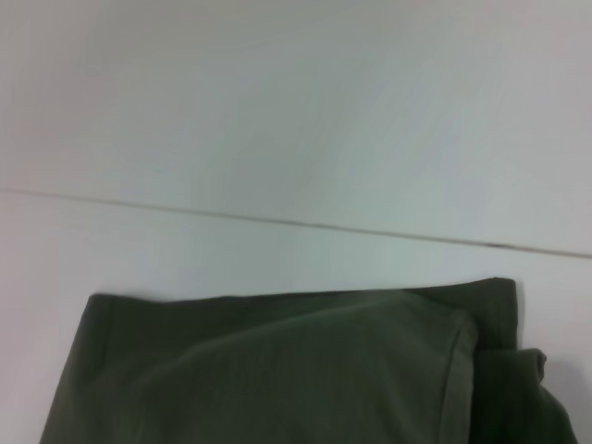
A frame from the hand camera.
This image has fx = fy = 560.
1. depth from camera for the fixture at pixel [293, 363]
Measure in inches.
I don't see any fixture in this image.
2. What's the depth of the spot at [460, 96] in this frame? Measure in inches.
16.5 inches
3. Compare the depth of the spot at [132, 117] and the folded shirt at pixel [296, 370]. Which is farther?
The spot at [132, 117]
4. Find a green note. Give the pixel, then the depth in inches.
This image doesn't seem to have a green note in it.
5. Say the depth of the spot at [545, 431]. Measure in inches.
10.5 inches
